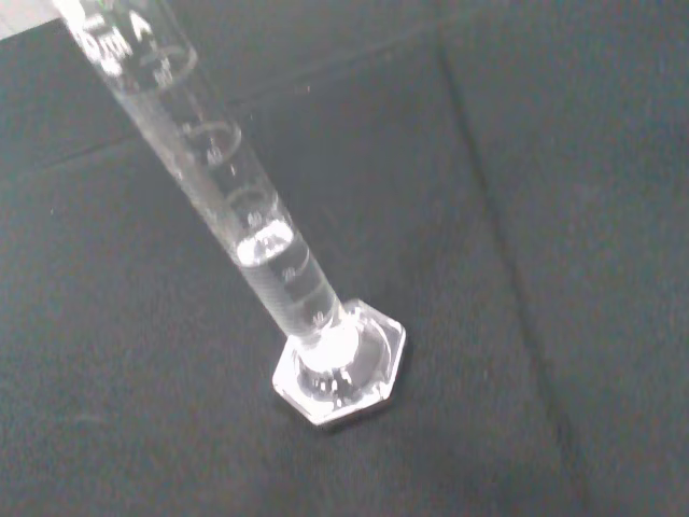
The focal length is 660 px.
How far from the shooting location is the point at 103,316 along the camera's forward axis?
37.7 cm

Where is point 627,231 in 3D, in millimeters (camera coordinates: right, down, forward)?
(124, -13, 294)

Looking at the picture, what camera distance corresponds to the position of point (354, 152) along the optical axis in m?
0.403

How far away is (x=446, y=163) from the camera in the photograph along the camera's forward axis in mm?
367

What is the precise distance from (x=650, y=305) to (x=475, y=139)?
0.480ft

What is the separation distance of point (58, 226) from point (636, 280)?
0.371 meters

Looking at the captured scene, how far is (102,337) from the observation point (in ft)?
1.193

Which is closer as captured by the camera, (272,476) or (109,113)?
(272,476)

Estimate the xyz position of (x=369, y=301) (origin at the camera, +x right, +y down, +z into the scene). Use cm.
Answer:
(1.1, 2.0, 31.7)

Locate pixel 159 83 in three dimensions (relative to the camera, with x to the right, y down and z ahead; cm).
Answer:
(-5.1, -4.8, 18.1)

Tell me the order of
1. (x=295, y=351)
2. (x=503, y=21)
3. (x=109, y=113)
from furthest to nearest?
(x=109, y=113), (x=503, y=21), (x=295, y=351)

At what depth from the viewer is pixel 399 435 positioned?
26.2cm

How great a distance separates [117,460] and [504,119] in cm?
27.0

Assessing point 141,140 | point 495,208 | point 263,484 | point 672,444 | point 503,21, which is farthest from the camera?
point 141,140

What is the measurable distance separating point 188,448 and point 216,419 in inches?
0.66

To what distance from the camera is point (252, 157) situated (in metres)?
0.217

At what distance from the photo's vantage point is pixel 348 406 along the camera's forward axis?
0.900ft

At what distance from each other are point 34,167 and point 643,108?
448 millimetres

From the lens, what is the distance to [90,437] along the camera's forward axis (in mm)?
317

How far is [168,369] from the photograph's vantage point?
33.0 centimetres

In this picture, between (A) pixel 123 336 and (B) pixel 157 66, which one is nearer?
(B) pixel 157 66

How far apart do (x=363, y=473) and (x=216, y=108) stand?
5.85 inches

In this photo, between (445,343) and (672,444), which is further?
(445,343)
